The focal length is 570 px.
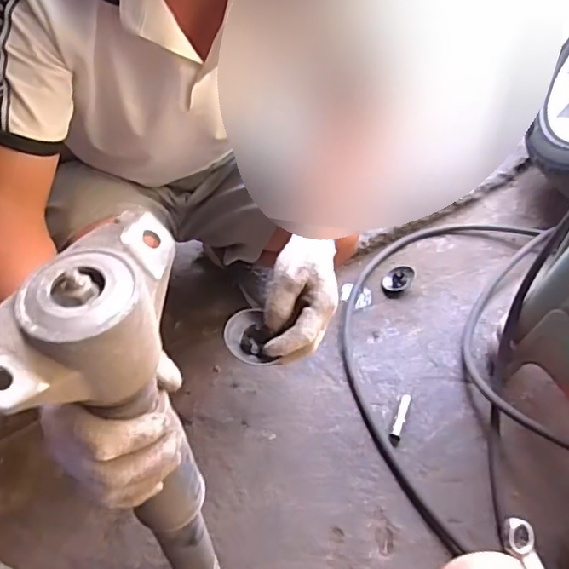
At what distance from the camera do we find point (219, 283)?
1.152m

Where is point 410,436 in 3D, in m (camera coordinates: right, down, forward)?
(0.212, 0.258, 0.969)

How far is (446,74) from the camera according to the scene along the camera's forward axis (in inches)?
67.11

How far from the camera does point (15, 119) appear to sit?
561 mm

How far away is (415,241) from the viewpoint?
1.360 m

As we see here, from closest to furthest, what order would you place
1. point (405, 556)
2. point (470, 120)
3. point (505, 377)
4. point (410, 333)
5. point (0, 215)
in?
point (0, 215), point (405, 556), point (505, 377), point (410, 333), point (470, 120)

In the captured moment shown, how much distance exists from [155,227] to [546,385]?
0.913m

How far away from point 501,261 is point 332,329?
430 mm

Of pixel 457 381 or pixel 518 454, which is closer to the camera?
pixel 518 454

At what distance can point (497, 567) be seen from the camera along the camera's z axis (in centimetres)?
49.4

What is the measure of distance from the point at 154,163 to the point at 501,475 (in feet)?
2.379

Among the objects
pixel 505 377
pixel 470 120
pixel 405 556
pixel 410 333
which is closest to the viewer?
pixel 405 556

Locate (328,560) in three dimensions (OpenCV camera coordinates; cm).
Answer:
(6.4, 40.7, 83.4)

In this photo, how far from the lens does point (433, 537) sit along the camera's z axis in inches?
34.35

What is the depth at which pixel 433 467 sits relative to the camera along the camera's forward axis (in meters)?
0.945

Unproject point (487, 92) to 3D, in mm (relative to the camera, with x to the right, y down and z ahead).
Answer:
(581, -551, 1658)

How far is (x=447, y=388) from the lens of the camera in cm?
103.5

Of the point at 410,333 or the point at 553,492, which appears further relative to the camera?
the point at 410,333

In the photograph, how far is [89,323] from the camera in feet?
0.983

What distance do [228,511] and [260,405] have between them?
218 mm

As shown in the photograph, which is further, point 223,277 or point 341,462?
point 223,277

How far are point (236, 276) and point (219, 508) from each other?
462mm

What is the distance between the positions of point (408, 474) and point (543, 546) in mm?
209
